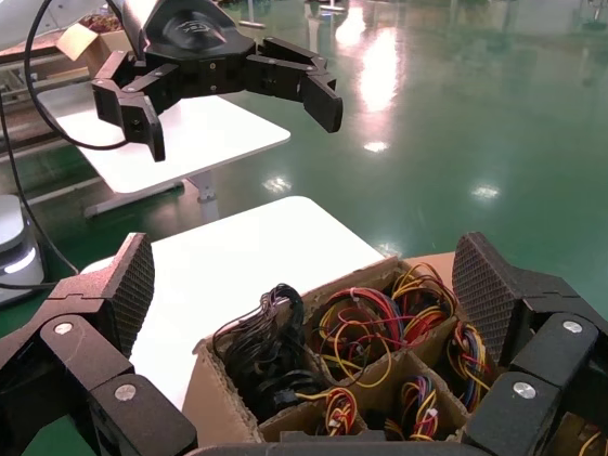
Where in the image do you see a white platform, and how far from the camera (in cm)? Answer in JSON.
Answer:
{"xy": [243, 249], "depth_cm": 102.7}

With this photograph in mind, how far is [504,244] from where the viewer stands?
6.844 feet

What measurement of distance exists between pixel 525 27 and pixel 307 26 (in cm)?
221.0

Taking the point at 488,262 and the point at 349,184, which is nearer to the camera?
the point at 488,262

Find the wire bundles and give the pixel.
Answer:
[361,326]

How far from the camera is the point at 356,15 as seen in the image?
552.6 centimetres

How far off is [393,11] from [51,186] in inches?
182.45

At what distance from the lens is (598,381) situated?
0.322ft

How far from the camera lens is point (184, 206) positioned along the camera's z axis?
2.367m

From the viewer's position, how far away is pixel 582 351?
9.4cm

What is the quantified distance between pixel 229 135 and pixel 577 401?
1.515 metres

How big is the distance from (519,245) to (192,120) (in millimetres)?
1454

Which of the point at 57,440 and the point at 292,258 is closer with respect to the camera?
the point at 292,258

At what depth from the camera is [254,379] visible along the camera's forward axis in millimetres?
450

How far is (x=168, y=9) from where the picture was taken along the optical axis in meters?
0.334

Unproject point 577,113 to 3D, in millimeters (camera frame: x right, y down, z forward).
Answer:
(1761, -746, 3161)

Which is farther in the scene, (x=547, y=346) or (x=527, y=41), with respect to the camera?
(x=527, y=41)

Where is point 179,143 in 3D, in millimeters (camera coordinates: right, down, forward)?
(-408, -276, 1514)

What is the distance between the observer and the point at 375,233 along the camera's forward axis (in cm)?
214.5
